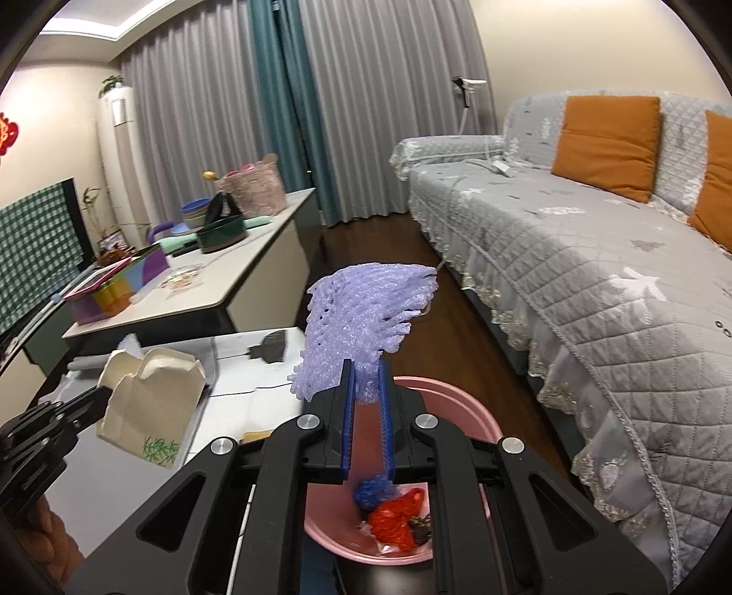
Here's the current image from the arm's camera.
I wonder if point (336, 450) is further away from the camera than point (236, 296).
No
What distance separates point (330, 116) from the camera (meters)?
1.74 metres
Answer this for the image: point (365, 127) closer to the camera than point (366, 211)?
Yes
So is point (401, 68) further from the camera than 0.7 metres, would you say?
Yes
